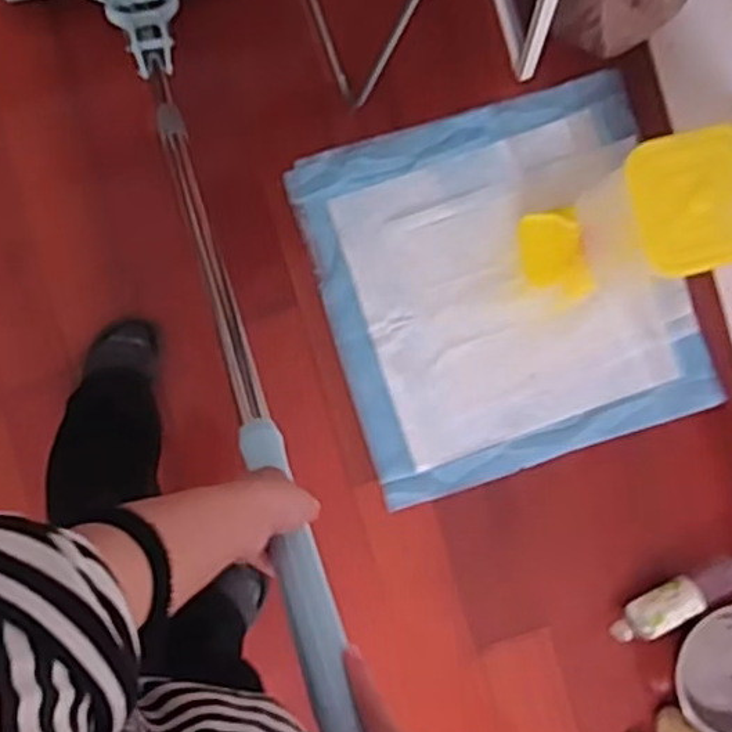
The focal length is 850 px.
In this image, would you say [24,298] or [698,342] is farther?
[698,342]

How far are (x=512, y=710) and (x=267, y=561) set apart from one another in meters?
0.94

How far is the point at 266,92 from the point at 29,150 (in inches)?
15.09

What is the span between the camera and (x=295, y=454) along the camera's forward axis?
1.32 meters

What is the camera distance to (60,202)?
1.31 m

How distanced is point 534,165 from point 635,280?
0.25m

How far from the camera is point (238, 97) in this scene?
1.37 meters

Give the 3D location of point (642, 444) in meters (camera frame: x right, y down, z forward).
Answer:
(0.445, 0.133, 1.450)

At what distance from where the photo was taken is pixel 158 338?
129.2 cm

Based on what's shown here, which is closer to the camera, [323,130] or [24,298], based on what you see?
[24,298]

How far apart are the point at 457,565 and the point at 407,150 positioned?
2.201 ft

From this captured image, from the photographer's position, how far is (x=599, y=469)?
4.733 feet

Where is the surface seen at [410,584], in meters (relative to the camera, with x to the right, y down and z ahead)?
(0.068, 0.349, 1.345)

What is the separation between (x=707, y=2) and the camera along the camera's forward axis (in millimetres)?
1273

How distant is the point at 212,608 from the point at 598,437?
68.2 centimetres

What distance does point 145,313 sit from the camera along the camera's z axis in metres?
1.34

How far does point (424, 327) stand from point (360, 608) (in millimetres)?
456

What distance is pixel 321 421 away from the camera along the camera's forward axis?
1.33 meters

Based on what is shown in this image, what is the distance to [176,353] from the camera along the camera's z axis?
1.34 metres

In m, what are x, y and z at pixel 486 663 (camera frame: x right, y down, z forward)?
(0.193, 0.485, 1.381)
